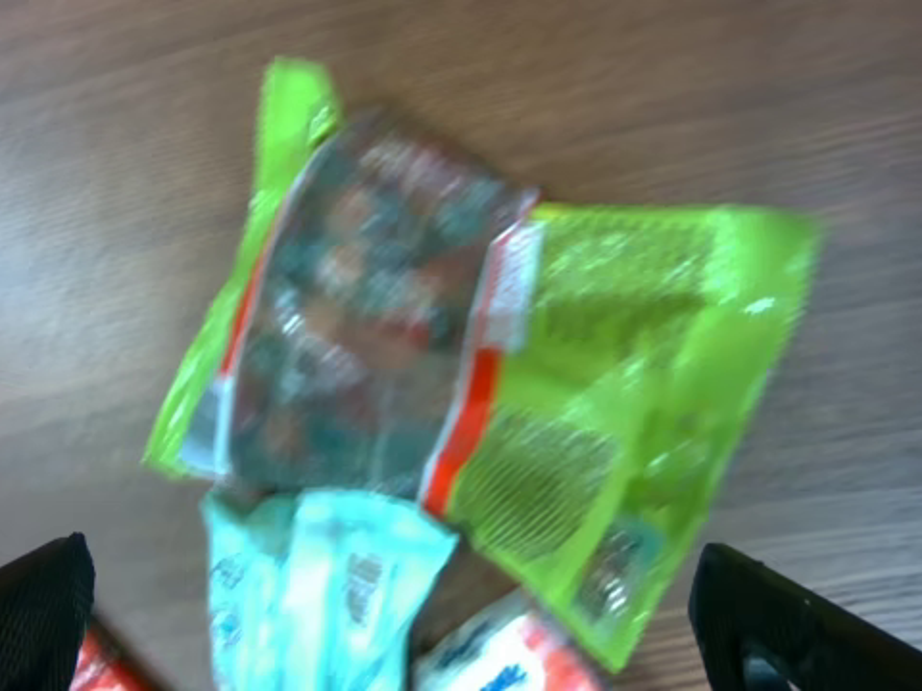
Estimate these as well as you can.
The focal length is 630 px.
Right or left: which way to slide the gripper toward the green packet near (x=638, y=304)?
Right
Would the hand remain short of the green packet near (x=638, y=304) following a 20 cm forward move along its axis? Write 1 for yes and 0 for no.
0
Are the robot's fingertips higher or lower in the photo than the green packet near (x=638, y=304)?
Lower
